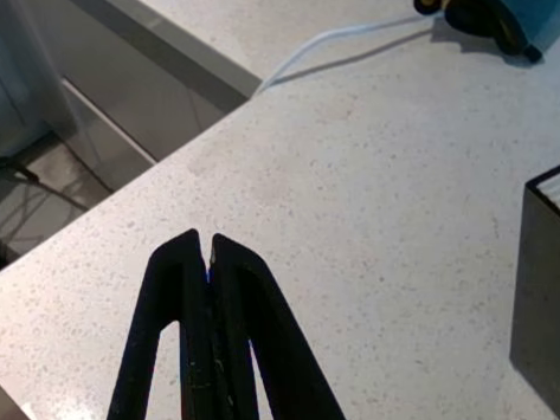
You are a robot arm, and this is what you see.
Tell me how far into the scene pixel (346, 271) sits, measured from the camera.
Pixel (346, 271) sits about 0.537 metres away.
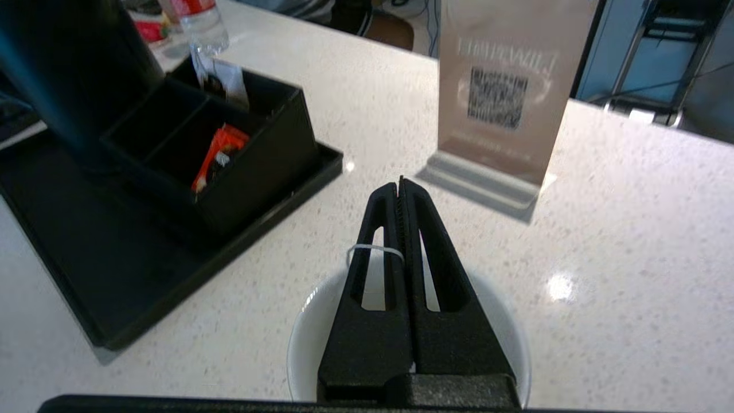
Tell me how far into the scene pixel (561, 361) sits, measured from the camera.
Pixel (561, 361) sits about 0.223 metres away.
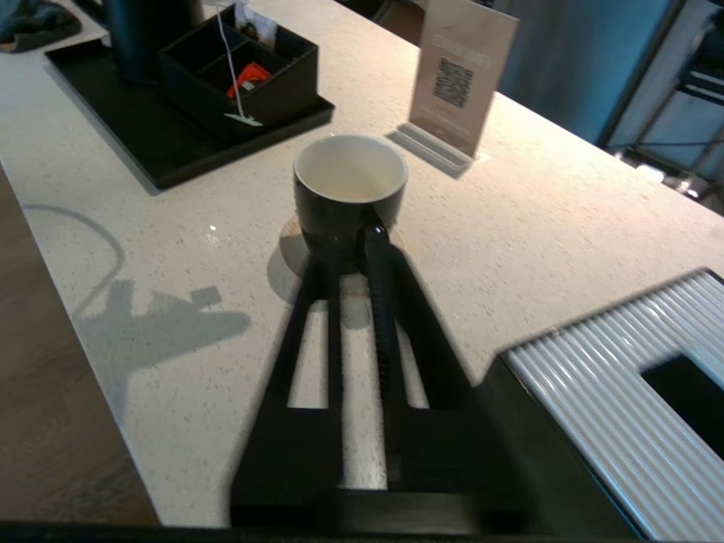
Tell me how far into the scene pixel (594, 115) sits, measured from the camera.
Pixel (594, 115) sits about 1.698 metres away.
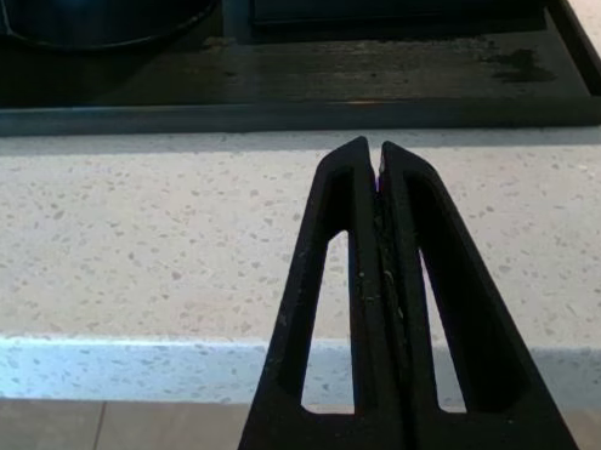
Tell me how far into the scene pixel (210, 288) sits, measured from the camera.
Pixel (210, 288) sits about 0.308 metres away.
